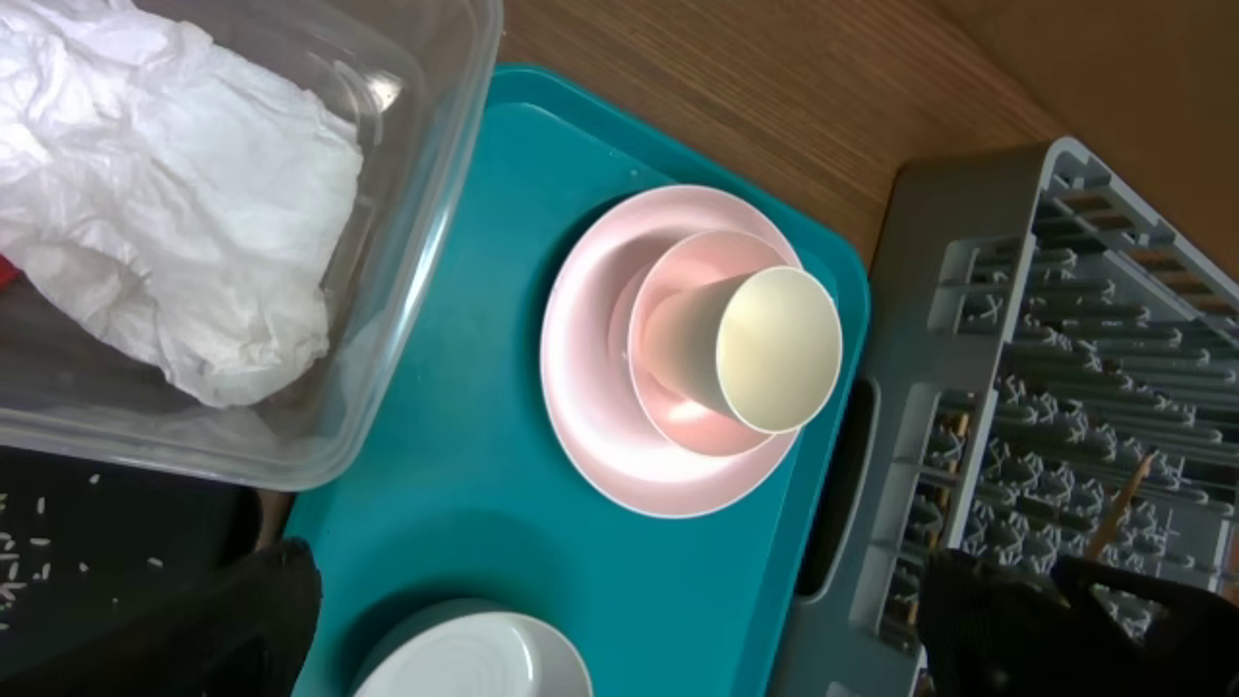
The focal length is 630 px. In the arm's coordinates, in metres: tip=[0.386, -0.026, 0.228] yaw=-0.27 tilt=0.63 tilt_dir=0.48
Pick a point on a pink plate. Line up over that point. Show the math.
Pink plate: pixel (579, 388)
Going straight down, the gripper lands at: (389, 401)
Offset right in the picture ~ 0.095 m
Offset up in the picture ~ 0.003 m
Picture right, in the arm's axes = (cos(yaw), sin(yaw)) = (cos(-0.27), sin(-0.27)) = (0.964, -0.267)
Picture up, in the arm's axes = (-sin(yaw), cos(yaw)) = (0.267, 0.964)
Move = offset right * picture right + offset up * picture up = 0.095 * (0.964, -0.267) + 0.003 * (0.267, 0.964) = (0.092, -0.022) m
New position = tip + move = (0.386, -0.026) + (0.092, -0.022) = (0.478, -0.048) m
Distance to move = sqrt(0.092**2 + (-0.022)**2) = 0.095 m
Lined up to begin with (within 0.02 m)? 0.095 >= 0.02, so no
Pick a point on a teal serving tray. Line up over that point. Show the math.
Teal serving tray: pixel (446, 523)
Going straight down, the gripper lands at: (389, 401)
Offset right in the picture ~ 0.027 m
Offset up in the picture ~ -0.063 m
Picture right, in the arm's axes = (cos(yaw), sin(yaw)) = (cos(-0.27), sin(-0.27)) = (0.964, -0.267)
Picture up, in the arm's axes = (-sin(yaw), cos(yaw)) = (0.267, 0.964)
Move = offset right * picture right + offset up * picture up = 0.027 * (0.964, -0.267) + (-0.063) * (0.267, 0.964) = (0.009, -0.068) m
New position = tip + move = (0.386, -0.026) + (0.009, -0.068) = (0.395, -0.094) m
Distance to move = sqrt(0.009**2 + (-0.068)**2) = 0.069 m
Lined up to begin with (within 0.02 m)? 0.069 >= 0.02, so no
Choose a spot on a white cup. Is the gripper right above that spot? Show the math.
White cup: pixel (779, 349)
Going straight down, the gripper lands at: (389, 401)
Offset right in the picture ~ 0.158 m
Offset up in the picture ~ 0.027 m
Picture right, in the arm's axes = (cos(yaw), sin(yaw)) = (cos(-0.27), sin(-0.27)) = (0.964, -0.267)
Picture up, in the arm's axes = (-sin(yaw), cos(yaw)) = (0.267, 0.964)
Move = offset right * picture right + offset up * picture up = 0.158 * (0.964, -0.267) + 0.027 * (0.267, 0.964) = (0.160, -0.016) m
New position = tip + move = (0.386, -0.026) + (0.160, -0.016) = (0.546, -0.042) m
Distance to move = sqrt(0.160**2 + (-0.016)**2) = 0.161 m
Lined up (within 0.02 m)? 0.161 >= 0.02, so no
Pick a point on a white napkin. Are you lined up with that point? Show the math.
White napkin: pixel (184, 194)
Going straight down, the gripper lands at: (389, 401)
Offset right in the picture ~ -0.076 m
Offset up in the picture ~ 0.084 m
Picture right, in the arm's axes = (cos(yaw), sin(yaw)) = (cos(-0.27), sin(-0.27)) = (0.964, -0.267)
Picture up, in the arm's axes = (-sin(yaw), cos(yaw)) = (0.267, 0.964)
Move = offset right * picture right + offset up * picture up = -0.076 * (0.964, -0.267) + 0.084 * (0.267, 0.964) = (-0.051, 0.101) m
New position = tip + move = (0.386, -0.026) + (-0.051, 0.101) = (0.335, 0.075) m
Distance to move = sqrt((-0.051)**2 + 0.101**2) = 0.113 m
Lined up (within 0.02 m)? 0.113 >= 0.02, so no
